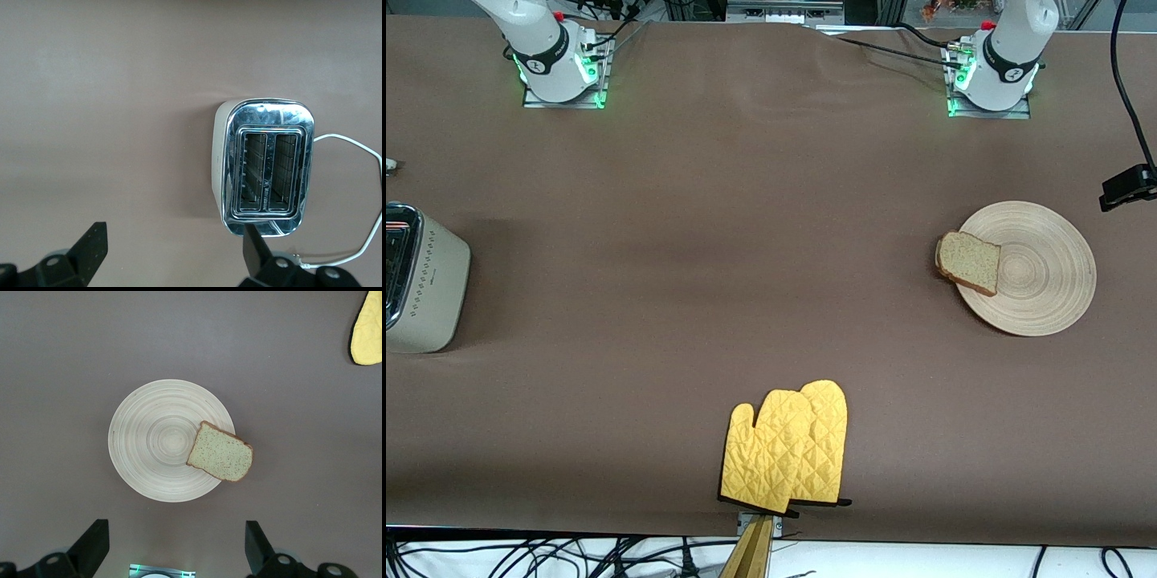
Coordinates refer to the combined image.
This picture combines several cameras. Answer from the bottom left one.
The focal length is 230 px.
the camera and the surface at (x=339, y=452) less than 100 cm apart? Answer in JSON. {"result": true}
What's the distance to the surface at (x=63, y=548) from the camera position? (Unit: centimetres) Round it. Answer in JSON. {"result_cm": 66}
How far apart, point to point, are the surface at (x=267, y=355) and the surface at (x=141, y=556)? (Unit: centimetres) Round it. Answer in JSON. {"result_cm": 64}
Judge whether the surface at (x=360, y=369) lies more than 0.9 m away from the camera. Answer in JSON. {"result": false}
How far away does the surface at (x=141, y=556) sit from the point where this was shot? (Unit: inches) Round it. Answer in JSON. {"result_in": 26}
